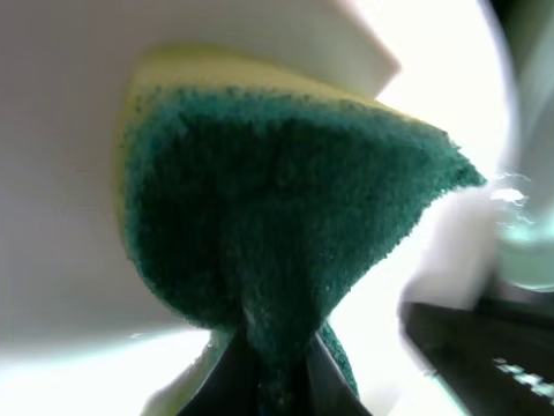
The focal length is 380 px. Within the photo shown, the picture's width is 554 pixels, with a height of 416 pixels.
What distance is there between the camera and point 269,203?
0.089 meters

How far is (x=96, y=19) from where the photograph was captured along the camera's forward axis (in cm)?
6.1

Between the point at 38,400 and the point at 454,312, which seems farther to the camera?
the point at 454,312

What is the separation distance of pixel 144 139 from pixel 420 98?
7.7 centimetres

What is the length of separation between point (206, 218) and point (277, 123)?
2.9 centimetres

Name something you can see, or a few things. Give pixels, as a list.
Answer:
- sponge (272, 220)

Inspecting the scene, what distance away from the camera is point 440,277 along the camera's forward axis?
0.129 m

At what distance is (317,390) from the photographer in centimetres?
6.1

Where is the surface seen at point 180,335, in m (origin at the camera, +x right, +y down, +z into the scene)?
(-0.028, 0.037, 0.109)

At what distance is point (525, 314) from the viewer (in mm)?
107

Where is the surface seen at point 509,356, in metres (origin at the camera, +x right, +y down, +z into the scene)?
(0.064, 0.041, 0.102)

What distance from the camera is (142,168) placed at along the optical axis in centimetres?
8.3

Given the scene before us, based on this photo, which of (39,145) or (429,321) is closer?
(39,145)

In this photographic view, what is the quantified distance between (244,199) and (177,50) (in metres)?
0.035

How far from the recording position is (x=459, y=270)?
5.05 inches

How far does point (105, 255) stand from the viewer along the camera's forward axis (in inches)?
3.49

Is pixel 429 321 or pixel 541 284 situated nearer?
pixel 429 321

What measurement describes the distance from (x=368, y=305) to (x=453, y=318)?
0.094ft
